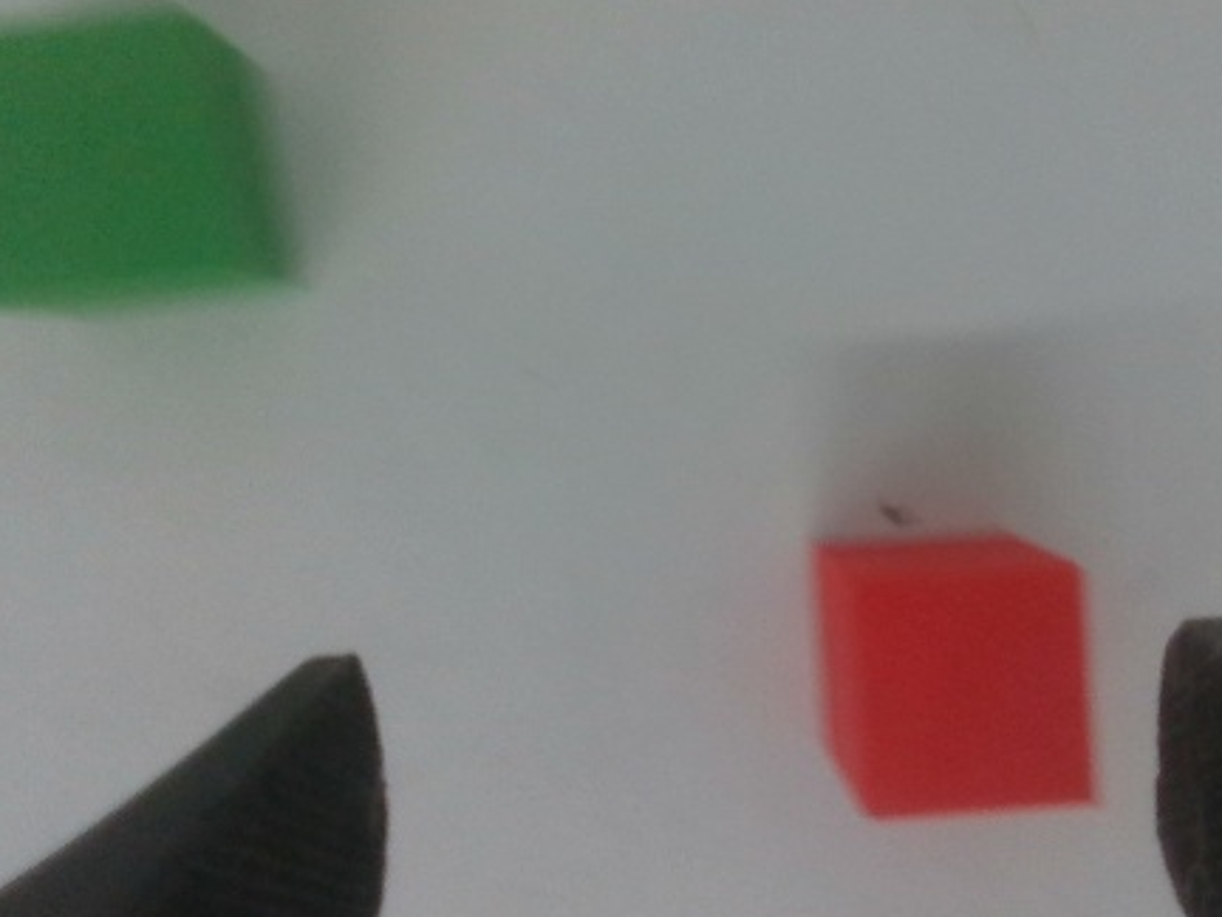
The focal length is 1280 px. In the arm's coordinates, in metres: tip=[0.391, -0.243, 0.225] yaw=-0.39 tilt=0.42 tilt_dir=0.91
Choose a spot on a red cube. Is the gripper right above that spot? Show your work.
Red cube: pixel (954, 609)
Where the gripper would land: (683, 558)
Gap right in the image ~ 0.047 m
Gap up in the image ~ -0.007 m
Image right, in the arm's axes = (cos(yaw), sin(yaw)) = (cos(-0.39), sin(-0.39)) = (0.925, -0.380)
Image up, in the arm's axes = (-sin(yaw), cos(yaw)) = (0.380, 0.925)
Move = gap right * image right + gap up * image up = 0.047 * (0.925, -0.380) + (-0.007) * (0.380, 0.925) = (0.041, -0.024) m
New position = tip + move = (0.391, -0.243) + (0.041, -0.024) = (0.432, -0.267) m
Distance to move = sqrt(0.041**2 + (-0.024)**2) = 0.048 m
Lined up (within 0.02 m)? 0.048 >= 0.02, so no
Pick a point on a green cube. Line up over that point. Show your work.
Green cube: pixel (100, 108)
Where the gripper would land: (683, 558)
Gap right in the image ~ -0.104 m
Gap up in the image ~ 0.091 m
Image right, in the arm's axes = (cos(yaw), sin(yaw)) = (cos(-0.39), sin(-0.39)) = (0.925, -0.380)
Image up, in the arm's axes = (-sin(yaw), cos(yaw)) = (0.380, 0.925)
Move = gap right * image right + gap up * image up = -0.104 * (0.925, -0.380) + 0.091 * (0.380, 0.925) = (-0.062, 0.124) m
New position = tip + move = (0.391, -0.243) + (-0.062, 0.124) = (0.329, -0.119) m
Distance to move = sqrt((-0.062)**2 + 0.124**2) = 0.139 m
Lined up before the move (within 0.02 m)? 0.139 >= 0.02, so no
